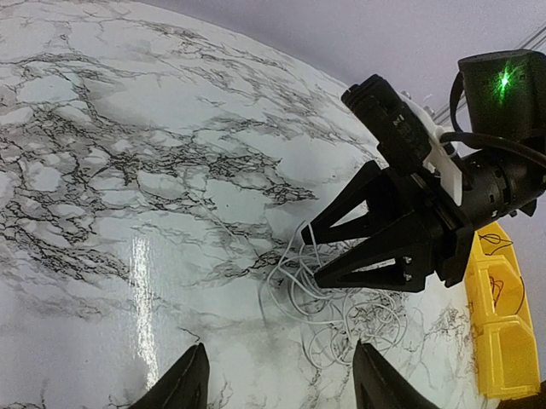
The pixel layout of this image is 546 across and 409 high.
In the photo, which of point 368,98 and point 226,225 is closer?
point 368,98

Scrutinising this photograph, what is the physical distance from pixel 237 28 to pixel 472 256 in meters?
0.594

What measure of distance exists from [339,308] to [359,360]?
171 mm

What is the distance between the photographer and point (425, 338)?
0.299 meters

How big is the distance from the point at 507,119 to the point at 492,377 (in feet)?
1.260

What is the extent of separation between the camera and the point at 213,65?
332 millimetres

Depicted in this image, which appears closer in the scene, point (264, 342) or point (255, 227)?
point (264, 342)

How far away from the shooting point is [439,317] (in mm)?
339

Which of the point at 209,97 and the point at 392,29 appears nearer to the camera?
the point at 209,97

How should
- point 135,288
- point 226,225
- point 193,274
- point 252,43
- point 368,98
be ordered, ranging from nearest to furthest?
point 368,98, point 135,288, point 193,274, point 226,225, point 252,43

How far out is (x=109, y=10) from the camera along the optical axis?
0.912ft

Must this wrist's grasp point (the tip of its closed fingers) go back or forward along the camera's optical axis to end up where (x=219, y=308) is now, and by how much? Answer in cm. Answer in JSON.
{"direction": "forward", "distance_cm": 9.8}

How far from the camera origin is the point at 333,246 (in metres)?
0.286

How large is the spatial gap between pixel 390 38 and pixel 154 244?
1.950 ft

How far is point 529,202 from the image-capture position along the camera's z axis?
0.561ft

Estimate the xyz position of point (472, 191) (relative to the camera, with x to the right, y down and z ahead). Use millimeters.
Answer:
(133, -13, 167)

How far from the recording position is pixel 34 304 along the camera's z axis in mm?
121

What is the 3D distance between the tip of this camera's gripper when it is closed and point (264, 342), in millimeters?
111

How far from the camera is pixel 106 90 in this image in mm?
221

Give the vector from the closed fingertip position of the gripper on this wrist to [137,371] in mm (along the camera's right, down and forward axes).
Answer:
(-84, 43, 46)

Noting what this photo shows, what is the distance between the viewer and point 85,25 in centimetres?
24.2

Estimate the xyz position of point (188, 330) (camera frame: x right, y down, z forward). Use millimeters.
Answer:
(-58, 78, 170)

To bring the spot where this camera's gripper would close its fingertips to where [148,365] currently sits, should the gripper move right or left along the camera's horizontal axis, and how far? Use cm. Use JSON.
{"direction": "left", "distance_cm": 7.9}

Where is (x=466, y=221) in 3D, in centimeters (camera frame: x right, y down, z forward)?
(11.1, 0.7, 14.6)

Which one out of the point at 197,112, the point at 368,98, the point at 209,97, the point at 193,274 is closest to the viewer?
the point at 368,98

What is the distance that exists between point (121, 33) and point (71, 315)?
1.036 ft

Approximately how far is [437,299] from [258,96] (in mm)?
370
